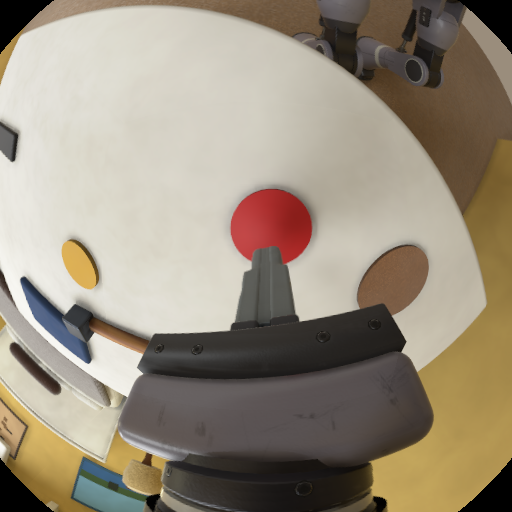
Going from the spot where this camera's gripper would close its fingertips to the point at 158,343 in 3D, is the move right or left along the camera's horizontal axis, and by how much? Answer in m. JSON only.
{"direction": "left", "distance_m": 0.050}

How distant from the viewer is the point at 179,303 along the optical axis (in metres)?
0.249

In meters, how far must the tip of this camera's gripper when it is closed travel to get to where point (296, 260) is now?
0.065

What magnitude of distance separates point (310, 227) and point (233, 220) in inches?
2.93

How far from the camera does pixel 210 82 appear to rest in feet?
0.413

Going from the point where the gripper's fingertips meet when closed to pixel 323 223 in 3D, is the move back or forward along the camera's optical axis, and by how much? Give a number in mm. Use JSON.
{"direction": "forward", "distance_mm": 34}

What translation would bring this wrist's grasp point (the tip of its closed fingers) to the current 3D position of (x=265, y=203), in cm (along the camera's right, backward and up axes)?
(-0.2, -2.1, 5.3)

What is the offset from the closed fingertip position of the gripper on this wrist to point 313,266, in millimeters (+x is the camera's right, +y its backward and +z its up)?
(53, -58, -6)

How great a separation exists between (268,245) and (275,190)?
0.053m

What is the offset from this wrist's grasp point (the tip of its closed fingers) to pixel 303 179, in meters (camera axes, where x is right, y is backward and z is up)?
(0.033, -0.015, 0.076)

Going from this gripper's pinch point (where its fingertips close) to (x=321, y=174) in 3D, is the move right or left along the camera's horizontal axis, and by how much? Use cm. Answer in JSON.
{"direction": "right", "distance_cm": 5.0}

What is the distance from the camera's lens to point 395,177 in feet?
0.516

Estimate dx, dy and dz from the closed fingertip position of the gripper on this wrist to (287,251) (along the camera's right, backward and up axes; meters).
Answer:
(0.021, -0.042, 0.010)

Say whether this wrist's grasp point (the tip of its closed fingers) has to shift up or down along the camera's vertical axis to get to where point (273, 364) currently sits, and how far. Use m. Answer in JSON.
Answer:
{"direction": "down", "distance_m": 0.026}

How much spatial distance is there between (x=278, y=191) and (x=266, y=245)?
0.053m

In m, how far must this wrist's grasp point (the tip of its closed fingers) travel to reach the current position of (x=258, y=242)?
0.042

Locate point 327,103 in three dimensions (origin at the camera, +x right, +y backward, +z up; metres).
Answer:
(0.064, -0.131, 0.137)

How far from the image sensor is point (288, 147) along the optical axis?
0.509 ft

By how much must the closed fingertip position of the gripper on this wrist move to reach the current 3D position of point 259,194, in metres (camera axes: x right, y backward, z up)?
(-0.007, -0.018, 0.061)

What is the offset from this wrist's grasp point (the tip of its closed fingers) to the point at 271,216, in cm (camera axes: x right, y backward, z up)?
(0.4, -2.3, 4.1)
